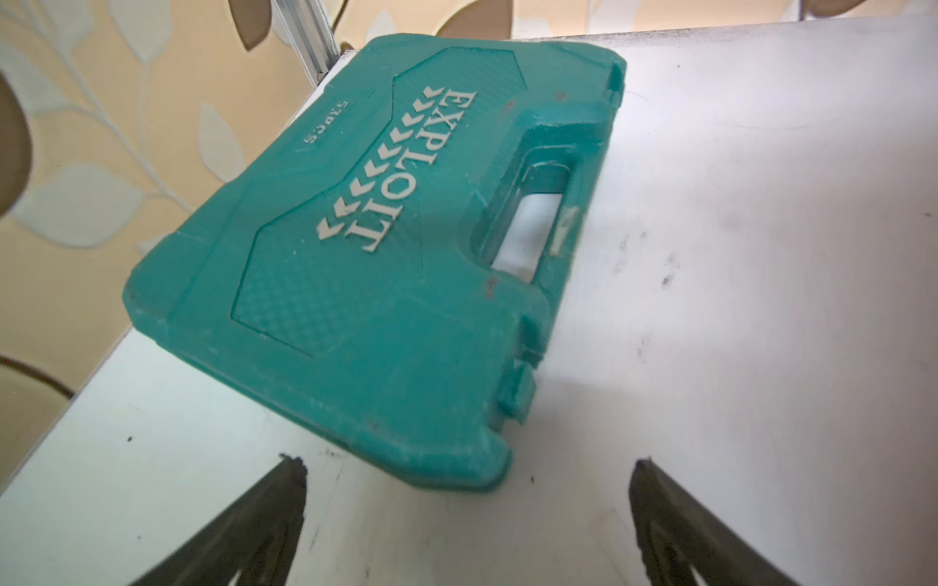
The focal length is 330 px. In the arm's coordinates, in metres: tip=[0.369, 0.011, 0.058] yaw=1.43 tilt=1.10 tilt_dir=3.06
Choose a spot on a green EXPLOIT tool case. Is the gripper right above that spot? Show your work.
Green EXPLOIT tool case: pixel (324, 289)
Spot straight below the gripper: (468, 476)
Error right in the image ≈ -0.060 m
Error up in the image ≈ 0.064 m
Image right, in the arm's axes = (cos(yaw), sin(yaw)) = (cos(1.43), sin(1.43)) = (0.140, 0.990)
Image up, in the arm's axes = (-sin(yaw), cos(yaw)) = (-0.990, 0.140)
Move = error right * image right + error up * image up = -0.060 * (0.140, 0.990) + 0.064 * (-0.990, 0.140) = (-0.072, -0.050) m
New position = tip + move = (0.369, 0.011) + (-0.072, -0.050) = (0.297, -0.039) m
Distance to move = sqrt((-0.072)^2 + (-0.050)^2) = 0.088 m
Lined up (within 0.02 m)? 0.088 >= 0.02, so no
